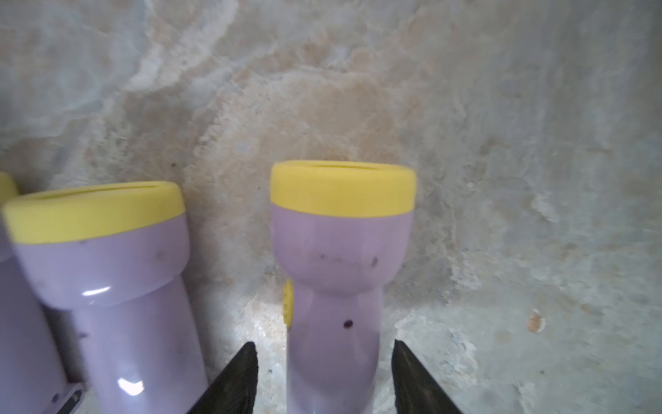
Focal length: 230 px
deeper of the point at <232, 306> and the point at <168, 217>: The point at <232, 306>.
range to the point at <425, 395>: 6.4 centimetres.
distance between the point at <461, 327> and the point at <579, 317>: 5.6 centimetres.
distant one of the point at <461, 327>, the point at <117, 281>: The point at <461, 327>.
est. distance the point at <168, 217> to the point at <232, 306>: 5.7 centimetres.
the point at <53, 85> distance from viewpoint: 10.6 centimetres.
